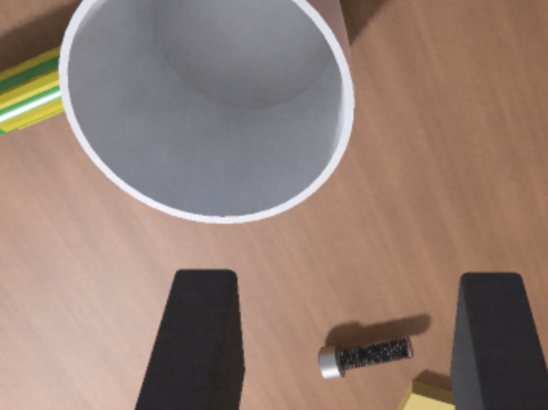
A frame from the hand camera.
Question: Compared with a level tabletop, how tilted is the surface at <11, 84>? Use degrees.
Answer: 52

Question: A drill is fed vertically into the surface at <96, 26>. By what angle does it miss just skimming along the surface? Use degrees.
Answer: 6

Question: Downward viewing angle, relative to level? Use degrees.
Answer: 56

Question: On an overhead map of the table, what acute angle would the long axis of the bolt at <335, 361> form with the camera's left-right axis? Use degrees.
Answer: 21

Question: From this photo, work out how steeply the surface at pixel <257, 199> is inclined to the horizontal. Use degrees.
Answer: 86

